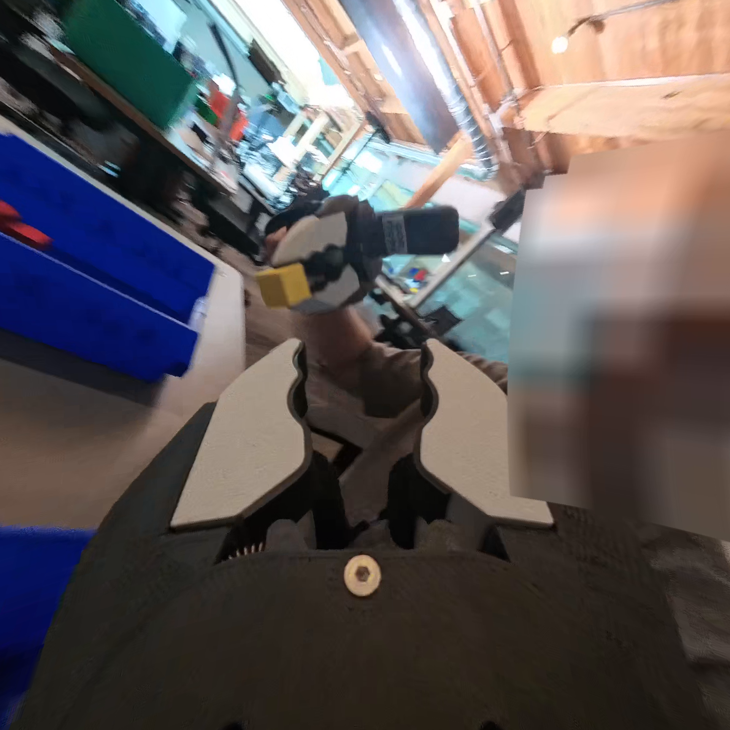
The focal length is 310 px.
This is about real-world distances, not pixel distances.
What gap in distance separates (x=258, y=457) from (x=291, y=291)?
159 mm

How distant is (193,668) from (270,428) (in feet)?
0.157

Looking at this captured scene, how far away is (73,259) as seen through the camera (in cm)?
42.1

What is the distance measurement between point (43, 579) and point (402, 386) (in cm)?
41.2

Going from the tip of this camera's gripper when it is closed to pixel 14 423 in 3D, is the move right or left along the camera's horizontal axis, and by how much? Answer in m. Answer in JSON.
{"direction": "left", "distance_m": 0.288}

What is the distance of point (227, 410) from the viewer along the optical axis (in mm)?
89

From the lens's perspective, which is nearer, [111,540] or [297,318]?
[111,540]

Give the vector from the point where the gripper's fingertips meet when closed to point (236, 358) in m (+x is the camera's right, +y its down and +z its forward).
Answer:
(-0.224, -0.001, 0.392)

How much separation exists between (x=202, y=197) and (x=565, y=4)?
3.374 meters

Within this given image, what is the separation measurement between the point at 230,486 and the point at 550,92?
4.751 meters

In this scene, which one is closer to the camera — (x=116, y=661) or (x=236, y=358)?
(x=116, y=661)

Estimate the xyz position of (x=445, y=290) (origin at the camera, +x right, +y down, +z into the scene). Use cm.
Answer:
(121.1, -112.5, 461.1)

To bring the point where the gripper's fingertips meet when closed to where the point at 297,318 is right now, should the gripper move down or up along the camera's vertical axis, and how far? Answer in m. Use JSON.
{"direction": "up", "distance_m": 0.449}

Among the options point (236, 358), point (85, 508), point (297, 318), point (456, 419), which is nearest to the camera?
point (456, 419)

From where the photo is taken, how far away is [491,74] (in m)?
3.510

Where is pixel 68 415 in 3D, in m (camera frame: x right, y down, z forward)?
(-0.276, 0.047, 0.285)

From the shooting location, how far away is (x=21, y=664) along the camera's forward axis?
17.5 cm

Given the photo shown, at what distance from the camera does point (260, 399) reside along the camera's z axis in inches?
3.63

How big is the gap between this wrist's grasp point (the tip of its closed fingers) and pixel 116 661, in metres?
0.118

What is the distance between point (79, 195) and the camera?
39.6 centimetres

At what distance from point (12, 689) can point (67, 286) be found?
0.284m

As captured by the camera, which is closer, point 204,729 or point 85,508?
point 204,729

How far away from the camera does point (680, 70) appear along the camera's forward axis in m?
2.272

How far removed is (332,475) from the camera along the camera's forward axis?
1.627 feet

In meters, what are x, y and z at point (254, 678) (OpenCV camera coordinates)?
(-0.014, 0.041, 0.040)

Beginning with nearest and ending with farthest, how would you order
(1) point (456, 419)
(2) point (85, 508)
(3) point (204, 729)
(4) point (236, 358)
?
(3) point (204, 729), (1) point (456, 419), (2) point (85, 508), (4) point (236, 358)

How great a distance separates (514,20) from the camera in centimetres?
298.8
